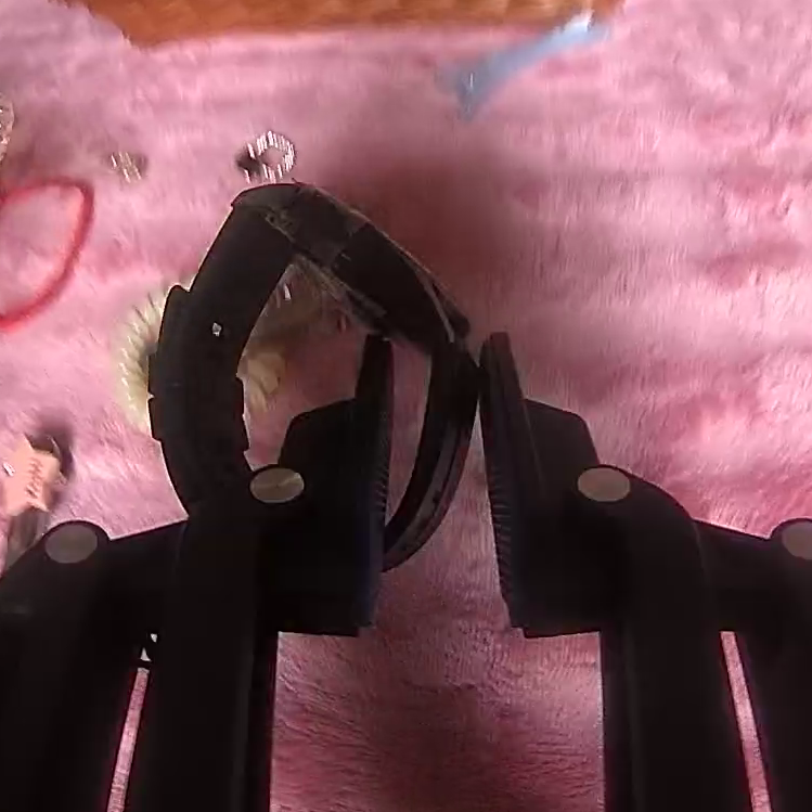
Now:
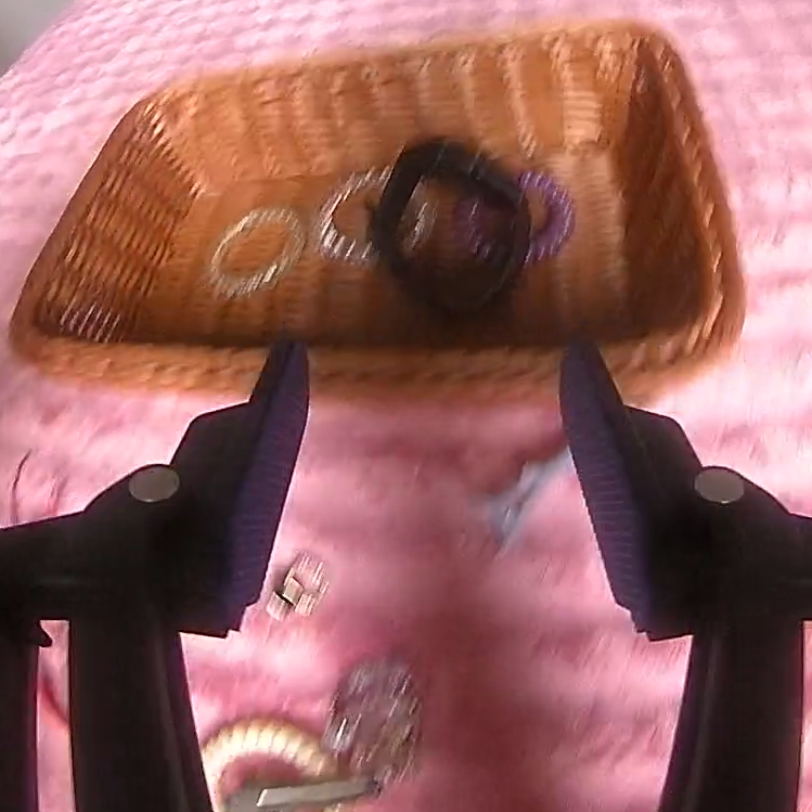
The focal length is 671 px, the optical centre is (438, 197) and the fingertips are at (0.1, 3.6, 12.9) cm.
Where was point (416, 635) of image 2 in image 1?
[376, 187]
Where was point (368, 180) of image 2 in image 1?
out of view
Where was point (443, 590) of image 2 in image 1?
[407, 153]
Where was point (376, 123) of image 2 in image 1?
out of view
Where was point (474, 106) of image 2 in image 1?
out of view
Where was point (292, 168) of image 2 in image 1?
out of view
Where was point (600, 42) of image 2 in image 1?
out of view
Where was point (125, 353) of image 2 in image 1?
out of view
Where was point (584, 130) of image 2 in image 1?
out of view
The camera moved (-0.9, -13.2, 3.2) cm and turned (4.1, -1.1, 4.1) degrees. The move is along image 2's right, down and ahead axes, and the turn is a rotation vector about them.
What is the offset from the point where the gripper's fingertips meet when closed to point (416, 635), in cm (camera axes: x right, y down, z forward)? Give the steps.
Match in image 1: (376, 187)
Lens distortion: too large to triangulate
Estimated depth ≈ 18.8 cm
Right of the camera ≈ -0.7 cm
Down from the camera ≈ 14.6 cm
Offset = (right, down, depth) - fingertips = (-0.7, 14.6, 18.8) - (0.1, 3.6, 12.9) = (-0.8, 11.0, 5.9) cm
Would closing now pinch that exact spot? no
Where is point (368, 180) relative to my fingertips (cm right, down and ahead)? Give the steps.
Match in image 1: out of view, so can't triangulate
Estimated depth ≈ 34.1 cm
Right of the camera = (x - centre x) * depth / focal length = (368 - 438) * 34.1 / 671 = -3.6 cm
Down from the camera = (y - centre y) * depth / focal length = (180 - 197) * 34.1 / 671 = -0.9 cm
Offset = (right, down, depth) - fingertips = (-3.6, -0.9, 34.1) - (0.1, 3.6, 12.9) = (-3.7, -4.5, 21.2) cm
Would closing now pinch that exact spot? no
